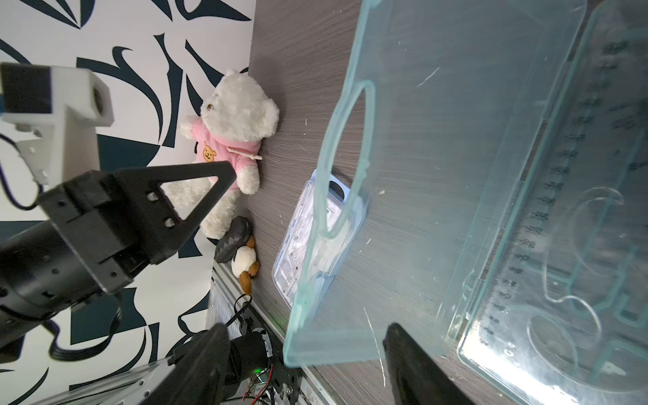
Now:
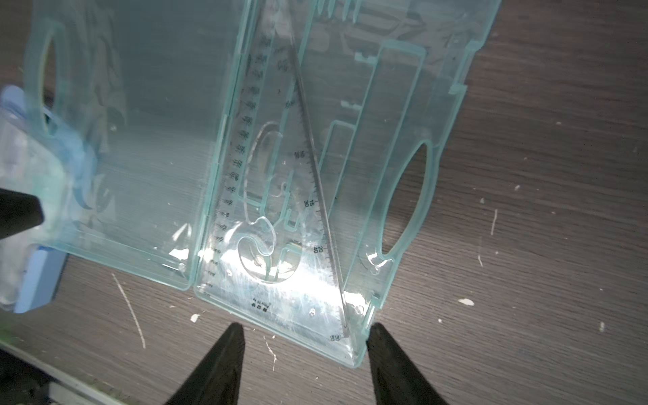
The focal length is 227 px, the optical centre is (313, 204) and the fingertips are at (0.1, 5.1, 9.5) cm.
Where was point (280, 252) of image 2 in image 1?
[603, 348]
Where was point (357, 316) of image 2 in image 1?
out of view
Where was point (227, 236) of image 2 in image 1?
[511, 307]
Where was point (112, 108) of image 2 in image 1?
[383, 176]
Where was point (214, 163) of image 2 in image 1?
[497, 228]
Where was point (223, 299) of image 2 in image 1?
[498, 376]
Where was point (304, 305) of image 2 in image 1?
out of view
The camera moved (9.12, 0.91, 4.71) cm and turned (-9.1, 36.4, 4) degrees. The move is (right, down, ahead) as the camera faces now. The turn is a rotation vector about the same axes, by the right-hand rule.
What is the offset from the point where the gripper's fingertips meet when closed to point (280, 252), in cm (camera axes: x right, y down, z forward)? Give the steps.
Same point in image 1: (603, 348)
Lens distortion: small
Without the rotation = (603, 348) rotated by (9.1, -36.4, -4) degrees = (374, 253)
Disparity in x = 374 - 280 = 94 px
Pixels from centre = 374 - 313 = 61 px
Depth = (focal length * move right - pixels from centre * move ahead) / disparity = (227 * 9.12 - 61 * 4.71) / 94 = (2070.24 - 287.31) / 94 = 1782.93 / 94 = 19.0 cm
Right of the camera ~ -2.7 cm
Down from the camera ~ 3.7 cm
From the fingertips = (right, down, depth) - fingertips = (-2.7, 3.7, 19.0) - (0.1, 5.1, 9.5) = (-2.8, -1.4, 9.5) cm
Would closing now pinch that exact spot? no
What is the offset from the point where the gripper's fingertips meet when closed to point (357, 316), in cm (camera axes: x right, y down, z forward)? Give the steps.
Same point in image 1: out of view, so can't triangulate
Estimated depth ~ 17.9 cm
Right of the camera ~ 3.5 cm
Down from the camera ~ 8.3 cm
From the fingertips = (right, down, depth) - fingertips = (3.5, 8.3, 17.9) - (0.1, 5.1, 9.5) = (3.4, 3.2, 8.4) cm
Would closing now pinch that exact spot? no
